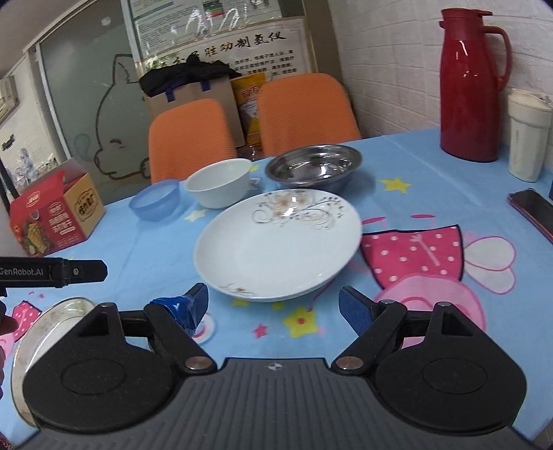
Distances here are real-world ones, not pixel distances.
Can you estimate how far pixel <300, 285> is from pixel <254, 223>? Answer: 122 mm
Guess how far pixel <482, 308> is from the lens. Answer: 159 mm
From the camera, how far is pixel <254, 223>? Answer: 324 mm
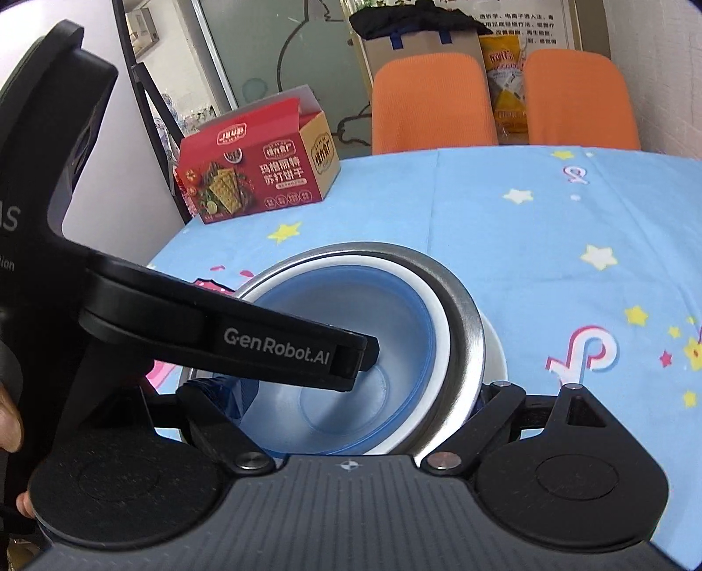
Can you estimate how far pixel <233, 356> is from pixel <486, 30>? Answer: 1256 mm
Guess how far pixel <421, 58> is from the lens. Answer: 740 mm
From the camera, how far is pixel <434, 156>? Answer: 470 mm
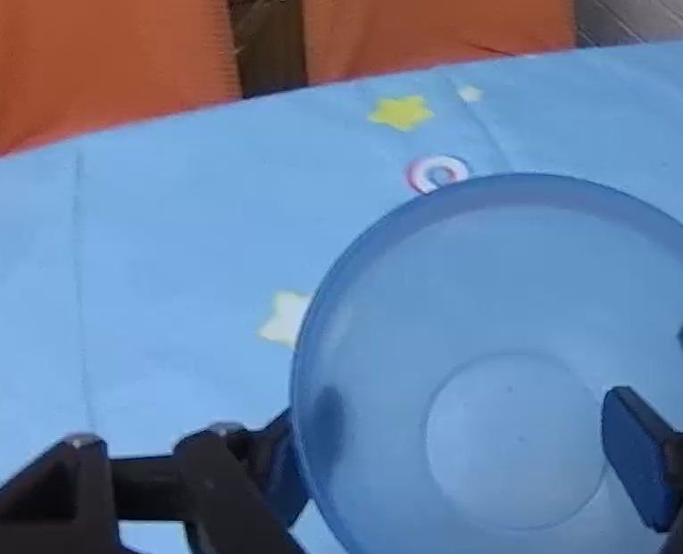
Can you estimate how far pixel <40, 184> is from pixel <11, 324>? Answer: 99 mm
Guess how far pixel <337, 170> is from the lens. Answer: 364 mm
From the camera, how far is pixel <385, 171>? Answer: 361 mm
